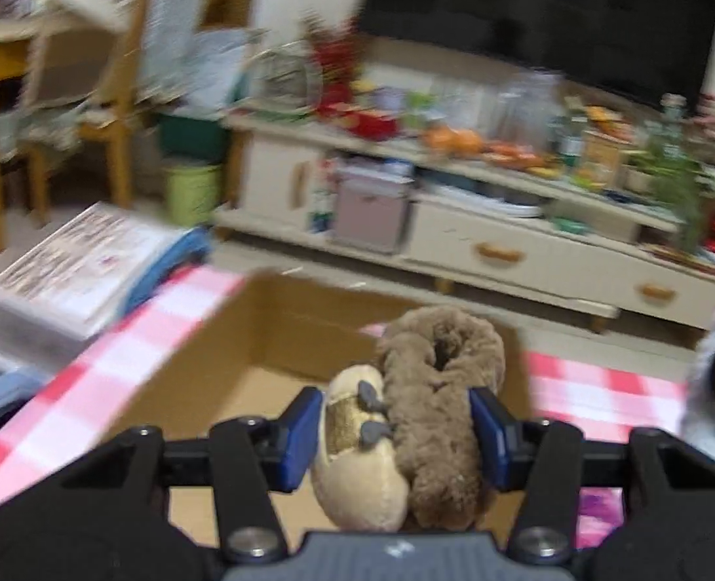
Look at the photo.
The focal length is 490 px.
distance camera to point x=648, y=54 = 1177 millimetres
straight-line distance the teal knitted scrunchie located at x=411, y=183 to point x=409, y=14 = teal knitted scrunchie not visible
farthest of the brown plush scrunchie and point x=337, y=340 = point x=337, y=340
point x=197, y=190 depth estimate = 1492 millimetres
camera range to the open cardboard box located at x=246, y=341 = 374 millimetres
